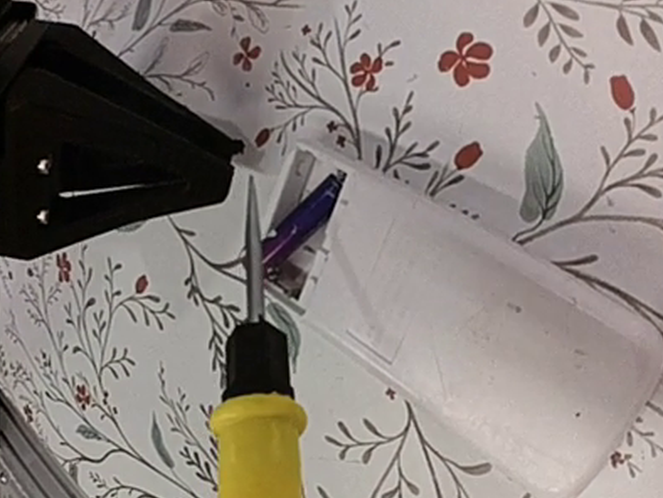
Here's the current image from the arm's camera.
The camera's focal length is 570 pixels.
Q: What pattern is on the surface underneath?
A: Red flowers and leafy branches
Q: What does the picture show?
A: A yellow and black screwdriver is held over a white plastic case with a purple-blue item in its open end, beside a black gripper.
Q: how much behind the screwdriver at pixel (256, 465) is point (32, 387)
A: Point (32, 387) is farther by 25.4 centimetres.
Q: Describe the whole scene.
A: A white plastic case lies on a floral surface, with a shiny purple and blue item visible in its open compartment. A screwdriver with a yellow and black handle points up from the bottom, its metal shaft crossing in front of the open end. A black gripper part reaches in from the upper left.
